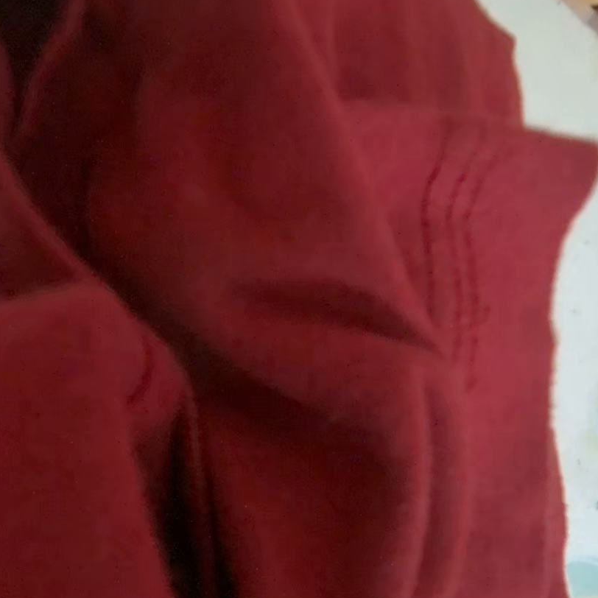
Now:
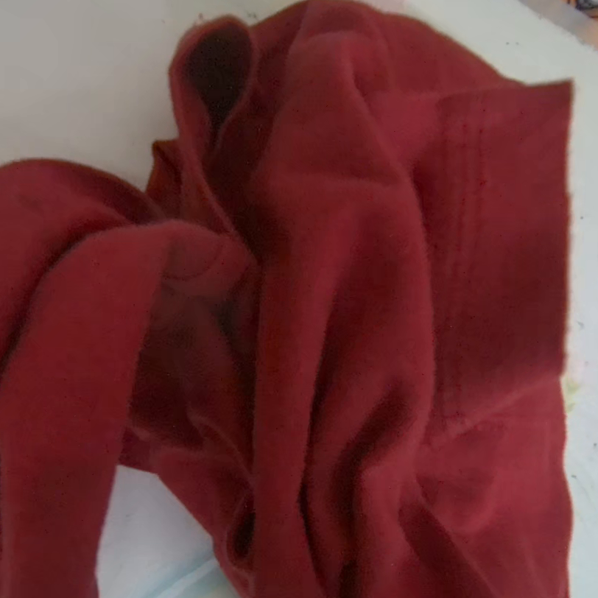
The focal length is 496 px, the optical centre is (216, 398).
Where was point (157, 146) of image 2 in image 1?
out of view
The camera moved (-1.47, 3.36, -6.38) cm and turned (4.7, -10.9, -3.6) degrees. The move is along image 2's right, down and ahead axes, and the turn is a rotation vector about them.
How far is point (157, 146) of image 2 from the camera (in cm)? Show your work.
Match in image 1: out of view, so can't triangulate
Depth ≈ 17.0 cm
